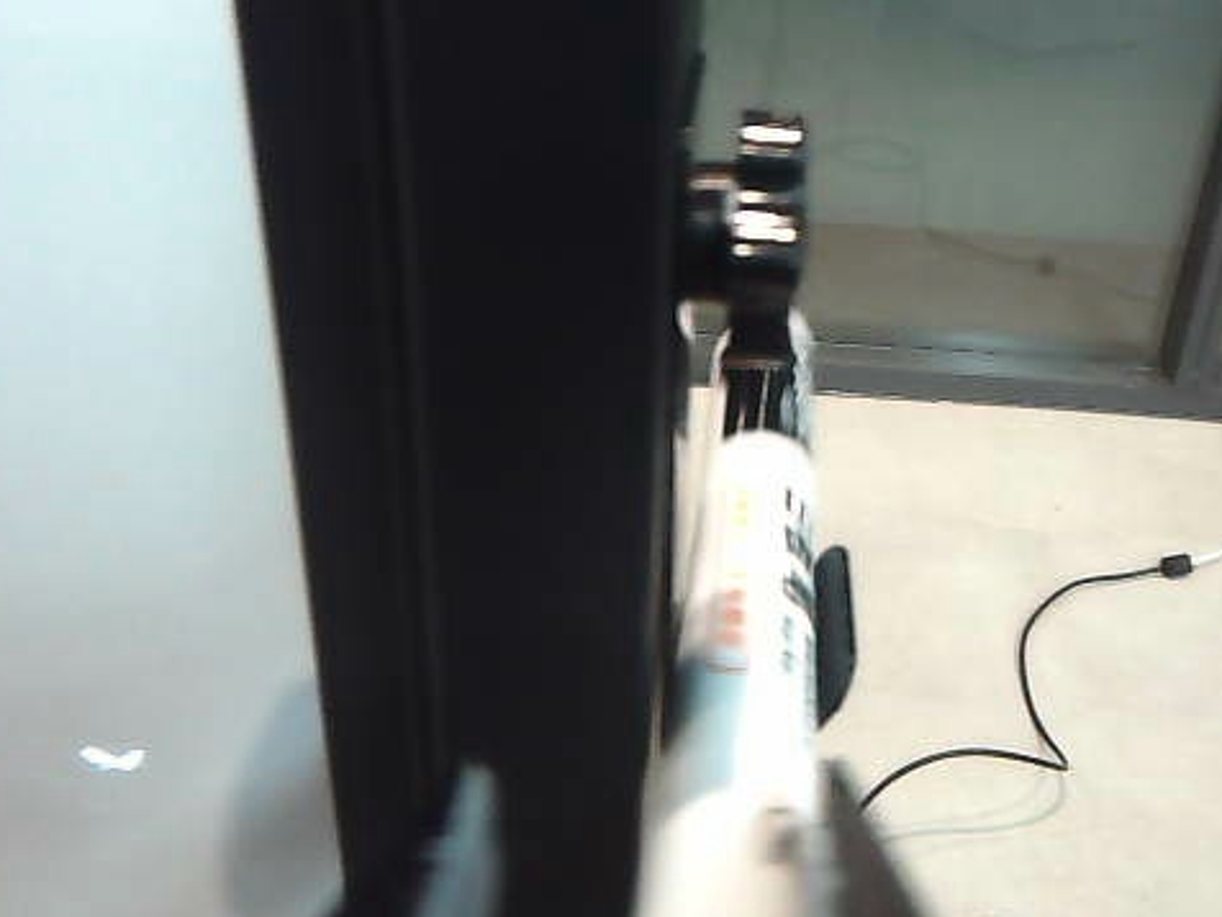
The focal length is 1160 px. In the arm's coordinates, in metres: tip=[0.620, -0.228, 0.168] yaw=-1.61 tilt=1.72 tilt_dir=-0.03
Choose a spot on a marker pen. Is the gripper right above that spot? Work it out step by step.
Marker pen: pixel (743, 584)
Spot straight below the gripper: (649, 850)
Error right in the picture ≈ 0.007 m
Error up in the picture ≈ 0.027 m
Picture right, in the arm's axes = (cos(yaw), sin(yaw)) = (cos(-1.61), sin(-1.61)) = (-0.039, -0.999)
Picture up, in the arm's axes = (-sin(yaw), cos(yaw)) = (0.999, -0.039)
Move = error right × picture right + error up × picture up = 0.007 × (-0.039, -0.999) + 0.027 × (0.999, -0.039) = (0.027, -0.008) m
Target = tip + move = (0.620, -0.228) + (0.027, -0.008) = (0.647, -0.236) m
Distance to move = √(0.027² + (-0.008)²) = 0.028 m
Lined up (within 0.02 m)? 0.028 ≥ 0.02, so no
